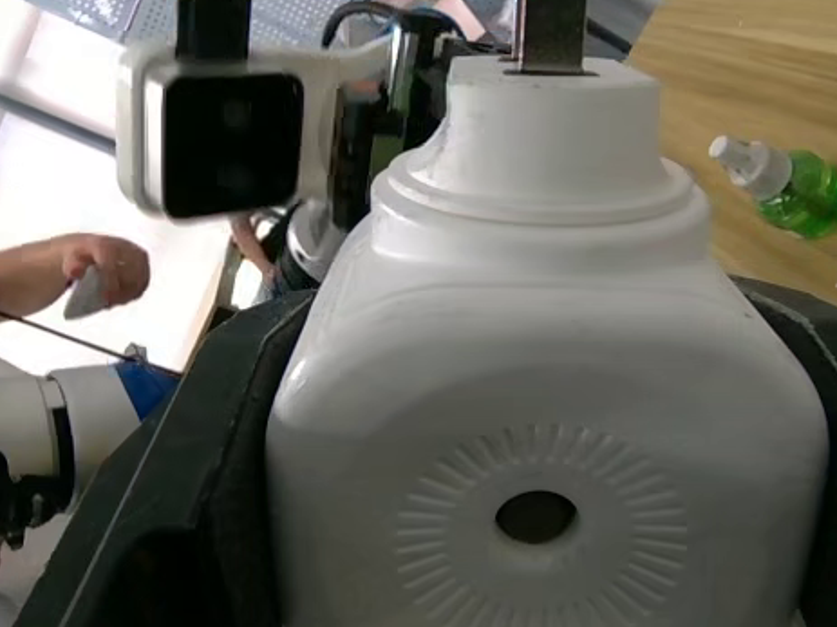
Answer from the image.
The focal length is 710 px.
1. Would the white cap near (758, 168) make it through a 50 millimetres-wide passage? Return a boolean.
True
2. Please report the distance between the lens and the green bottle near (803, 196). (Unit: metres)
0.377 metres or so.
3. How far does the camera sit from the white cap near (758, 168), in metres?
About 0.376 metres.
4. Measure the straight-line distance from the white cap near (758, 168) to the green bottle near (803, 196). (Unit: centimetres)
Close to 2.9 centimetres.
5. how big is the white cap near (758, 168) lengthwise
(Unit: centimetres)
Around 4.2 centimetres long.
